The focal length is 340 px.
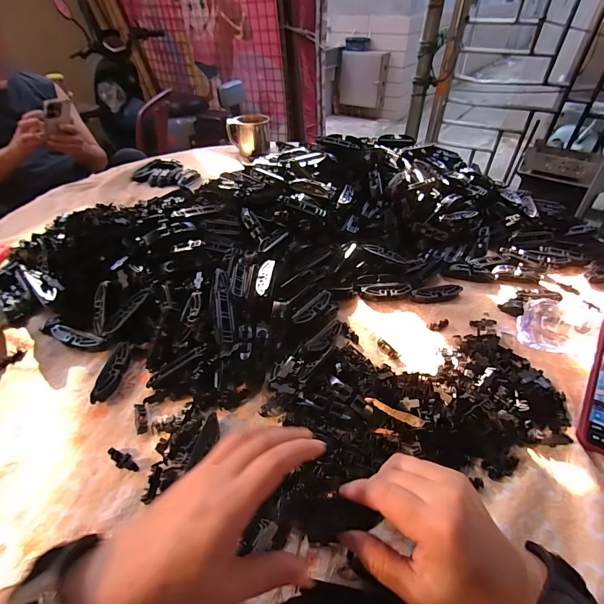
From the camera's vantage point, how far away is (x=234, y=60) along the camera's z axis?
2307mm

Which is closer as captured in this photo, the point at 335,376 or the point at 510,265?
the point at 335,376

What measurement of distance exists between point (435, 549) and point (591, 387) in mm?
275

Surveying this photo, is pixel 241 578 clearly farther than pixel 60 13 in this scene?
No

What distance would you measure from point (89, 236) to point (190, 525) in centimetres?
42.1

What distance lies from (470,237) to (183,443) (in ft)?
1.776

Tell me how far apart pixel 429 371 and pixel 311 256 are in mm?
233

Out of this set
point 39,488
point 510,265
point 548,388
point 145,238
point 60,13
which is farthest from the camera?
point 60,13

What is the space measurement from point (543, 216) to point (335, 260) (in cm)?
42.2

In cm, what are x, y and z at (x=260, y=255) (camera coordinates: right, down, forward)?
(-5.9, -6.7, 48.5)

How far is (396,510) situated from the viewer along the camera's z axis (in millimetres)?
215

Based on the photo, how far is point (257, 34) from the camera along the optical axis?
2132 mm

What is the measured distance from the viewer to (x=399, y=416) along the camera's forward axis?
13.32 inches

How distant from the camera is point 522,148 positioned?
2021 millimetres

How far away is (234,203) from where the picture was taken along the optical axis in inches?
21.68

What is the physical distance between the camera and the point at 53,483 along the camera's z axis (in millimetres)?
306

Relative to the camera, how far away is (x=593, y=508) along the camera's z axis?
28.7 centimetres

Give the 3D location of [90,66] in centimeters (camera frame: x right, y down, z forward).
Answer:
(-128.4, -142.7, 204.1)

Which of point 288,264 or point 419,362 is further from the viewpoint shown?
point 288,264

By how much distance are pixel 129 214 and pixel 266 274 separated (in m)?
0.233

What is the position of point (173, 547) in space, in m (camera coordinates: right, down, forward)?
(-0.067, 0.129, 0.176)

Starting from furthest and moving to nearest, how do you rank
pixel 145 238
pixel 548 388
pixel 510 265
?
pixel 510 265 → pixel 145 238 → pixel 548 388

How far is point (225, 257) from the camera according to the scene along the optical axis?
1.551ft
